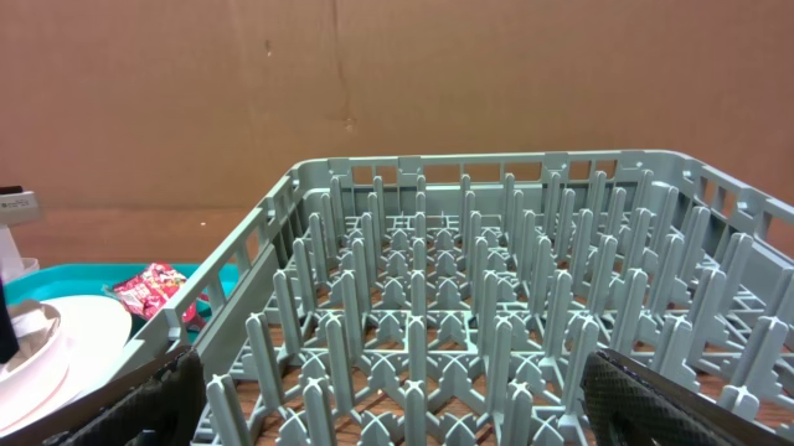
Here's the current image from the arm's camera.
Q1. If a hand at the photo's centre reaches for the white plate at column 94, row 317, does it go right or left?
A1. Left

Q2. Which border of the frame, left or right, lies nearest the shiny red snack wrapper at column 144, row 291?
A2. Left

